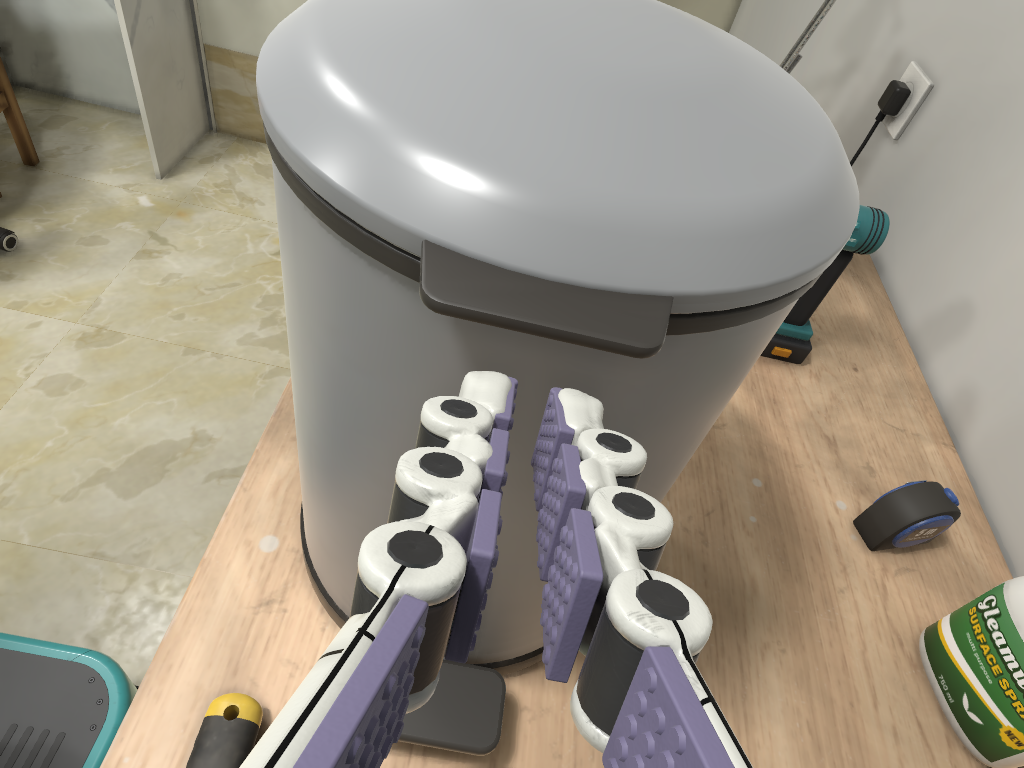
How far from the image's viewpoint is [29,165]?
2086 millimetres

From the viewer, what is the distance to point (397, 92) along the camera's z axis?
206mm

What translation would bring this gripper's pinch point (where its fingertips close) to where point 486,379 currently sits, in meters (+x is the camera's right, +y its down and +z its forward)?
(-0.009, -0.017, 0.004)

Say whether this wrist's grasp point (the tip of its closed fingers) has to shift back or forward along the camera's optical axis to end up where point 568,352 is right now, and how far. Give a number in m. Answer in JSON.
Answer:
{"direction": "forward", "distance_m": 0.067}

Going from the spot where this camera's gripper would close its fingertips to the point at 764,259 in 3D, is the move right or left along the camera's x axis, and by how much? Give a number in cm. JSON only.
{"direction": "right", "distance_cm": 7.8}

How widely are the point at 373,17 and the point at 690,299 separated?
15.3cm

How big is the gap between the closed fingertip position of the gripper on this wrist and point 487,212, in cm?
7.8

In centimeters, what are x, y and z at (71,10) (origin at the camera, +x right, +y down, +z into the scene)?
(-146.1, -123.9, 215.5)

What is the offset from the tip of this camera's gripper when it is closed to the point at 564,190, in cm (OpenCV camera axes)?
(1.3, -7.3, 4.3)

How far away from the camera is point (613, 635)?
90 mm

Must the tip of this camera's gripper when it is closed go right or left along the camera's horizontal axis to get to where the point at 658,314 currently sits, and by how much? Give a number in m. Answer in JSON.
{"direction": "right", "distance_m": 0.040}

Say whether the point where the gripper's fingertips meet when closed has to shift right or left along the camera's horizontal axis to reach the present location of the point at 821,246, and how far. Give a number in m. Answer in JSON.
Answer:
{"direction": "right", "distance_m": 0.104}

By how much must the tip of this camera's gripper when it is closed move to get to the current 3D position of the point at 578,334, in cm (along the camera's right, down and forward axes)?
(1.5, -3.0, 2.9)

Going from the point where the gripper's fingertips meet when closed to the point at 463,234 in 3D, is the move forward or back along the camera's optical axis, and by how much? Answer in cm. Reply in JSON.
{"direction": "forward", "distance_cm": 4.1}

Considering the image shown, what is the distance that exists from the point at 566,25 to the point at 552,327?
132mm

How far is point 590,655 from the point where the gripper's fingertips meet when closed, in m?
0.059

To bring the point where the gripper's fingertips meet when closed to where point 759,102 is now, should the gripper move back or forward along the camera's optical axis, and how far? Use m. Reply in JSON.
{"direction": "forward", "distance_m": 0.094}

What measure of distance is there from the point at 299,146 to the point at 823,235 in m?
0.179

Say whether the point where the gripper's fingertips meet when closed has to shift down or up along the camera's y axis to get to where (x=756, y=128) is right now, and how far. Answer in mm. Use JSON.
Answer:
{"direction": "up", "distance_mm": 107}

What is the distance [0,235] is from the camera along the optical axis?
1.784 meters
